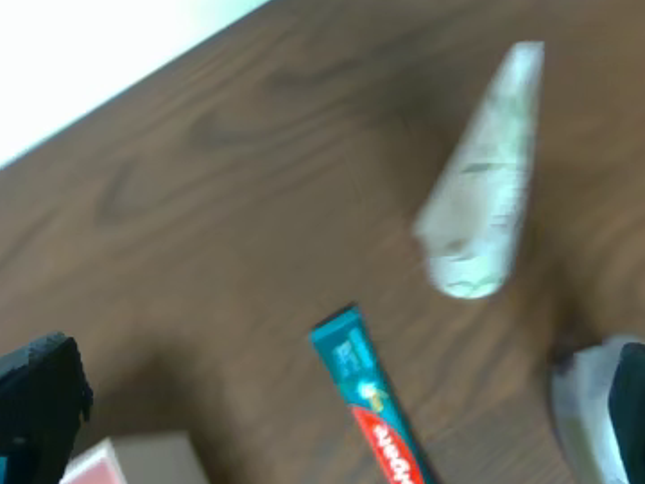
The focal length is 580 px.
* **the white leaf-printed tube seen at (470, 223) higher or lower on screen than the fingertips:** Higher.
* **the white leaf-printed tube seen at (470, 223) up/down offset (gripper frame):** 3.6 centimetres down.
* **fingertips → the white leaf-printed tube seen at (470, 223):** 13.4 centimetres.
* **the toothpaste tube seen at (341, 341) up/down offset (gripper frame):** 17.8 centimetres down.
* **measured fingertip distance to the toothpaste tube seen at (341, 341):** 28.3 centimetres.
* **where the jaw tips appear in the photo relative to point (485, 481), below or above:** Above.
